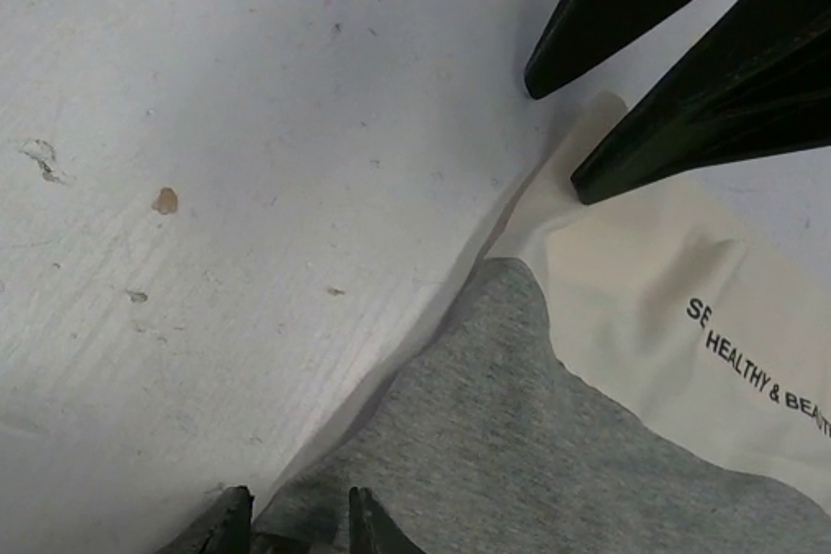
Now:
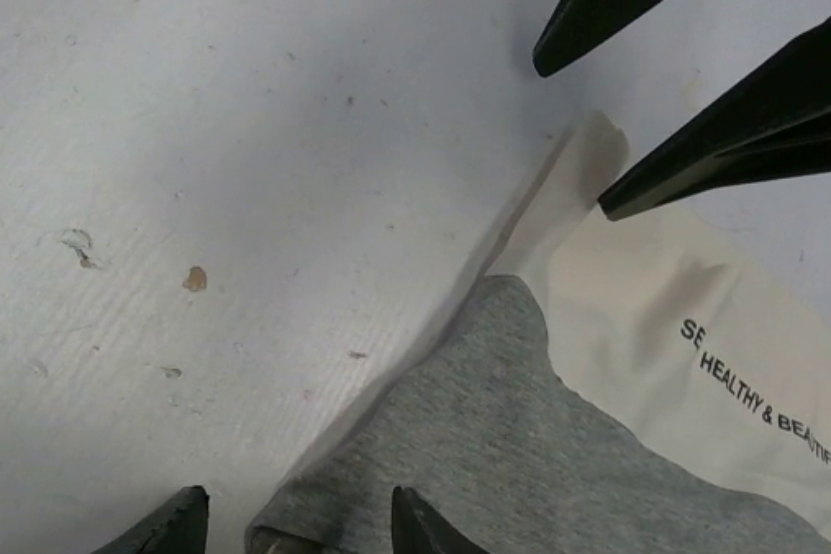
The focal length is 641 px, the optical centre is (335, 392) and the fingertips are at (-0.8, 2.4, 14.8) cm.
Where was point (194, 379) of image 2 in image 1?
[160, 305]
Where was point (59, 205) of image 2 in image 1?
[22, 114]
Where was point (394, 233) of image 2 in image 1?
[379, 169]
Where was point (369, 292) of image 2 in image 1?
[351, 228]
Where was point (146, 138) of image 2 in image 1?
[118, 50]
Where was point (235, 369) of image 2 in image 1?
[205, 297]
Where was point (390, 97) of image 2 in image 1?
[381, 26]
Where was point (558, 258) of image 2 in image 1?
[558, 239]
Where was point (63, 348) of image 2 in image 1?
[21, 263]
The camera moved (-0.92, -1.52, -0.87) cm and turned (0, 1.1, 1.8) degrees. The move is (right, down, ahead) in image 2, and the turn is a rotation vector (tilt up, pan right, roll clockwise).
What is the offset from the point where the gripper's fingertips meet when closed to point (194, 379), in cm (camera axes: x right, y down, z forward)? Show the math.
Same point in image 1: (160, 305)
Lens distortion: small
Corrected for the turn = (160, 305) rotated by (0, -1.1, -1.8) degrees = (144, 310)
Disparity in y = 310 - 379 = -69 px
Pixels from centre = 310 - 392 = -82 px
Depth = (focal length * move down - pixels from centre * move ahead) / disparity = (641 * (-1.52) - (-82) * (-0.87)) / (-69) = (-974.32 - 71.34) / (-69) = -1045.66 / (-69) = 15.2 cm
Right of the camera = (x - centre x) * depth / focal length = (194 - 335) * 15.2 / 641 = -3.3 cm
Down from the camera = (y - centre y) * depth / focal length = (379 - 392) * 15.2 / 641 = -0.3 cm
Offset = (right, down, depth) - fingertips = (-3.3, -0.3, 15.2) - (-0.8, 2.4, 14.8) = (-2.5, -2.7, 0.4) cm
Between the fingers? no
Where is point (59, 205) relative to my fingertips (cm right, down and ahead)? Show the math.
Same point in image 1: (22, 114)
Lens distortion: small
Corrected for the turn = (22, 114) rotated by (0, -1.1, -1.8) degrees = (-2, 122)
Disparity in y = 122 - 205 = -83 px
Pixels from centre = 122 - 392 = -270 px
Depth = (focal length * move down - pixels from centre * move ahead) / disparity = (641 * (-1.52) - (-270) * (-0.87)) / (-83) = (-974.32 - 234.9) / (-83) = -1209.22 / (-83) = 14.6 cm
Right of the camera = (x - centre x) * depth / focal length = (59 - 335) * 14.6 / 641 = -6.3 cm
Down from the camera = (y - centre y) * depth / focal length = (205 - 392) * 14.6 / 641 = -4.3 cm
Offset = (right, down, depth) - fingertips = (-6.3, -4.3, 14.6) - (-0.8, 2.4, 14.8) = (-5.5, -6.7, -0.2) cm
Between the fingers? no
